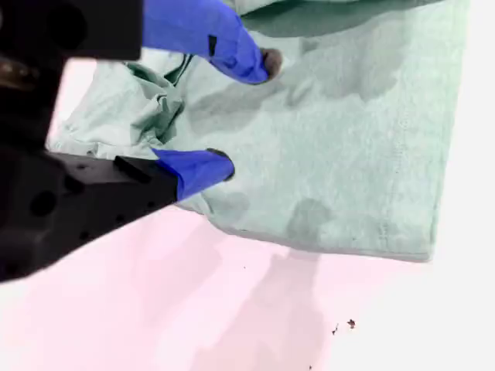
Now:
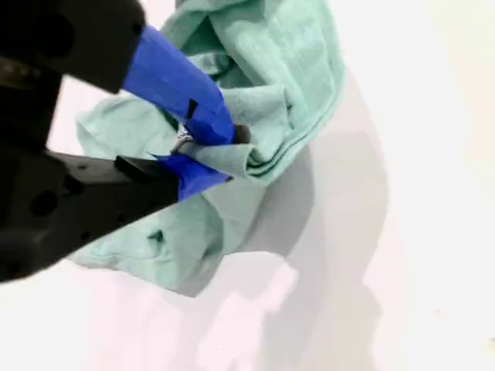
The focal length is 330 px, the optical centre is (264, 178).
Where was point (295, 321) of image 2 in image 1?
[324, 284]
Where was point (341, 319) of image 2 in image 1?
[384, 290]
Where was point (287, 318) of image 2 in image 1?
[315, 279]
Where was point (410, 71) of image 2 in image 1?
out of view
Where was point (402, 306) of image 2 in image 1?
[471, 287]
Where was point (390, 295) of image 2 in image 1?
[457, 273]
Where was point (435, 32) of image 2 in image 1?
out of view
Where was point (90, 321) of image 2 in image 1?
[85, 252]
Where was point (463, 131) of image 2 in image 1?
out of view
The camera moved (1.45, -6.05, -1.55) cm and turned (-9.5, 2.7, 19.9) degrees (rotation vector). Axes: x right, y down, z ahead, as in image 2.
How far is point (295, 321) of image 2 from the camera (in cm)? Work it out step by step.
In image 1: (324, 284)
Lens distortion: too large to triangulate
Depth ≈ 16.2 cm
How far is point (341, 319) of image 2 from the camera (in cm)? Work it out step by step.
In image 1: (384, 290)
Lens distortion: too large to triangulate
Depth ≈ 15.0 cm
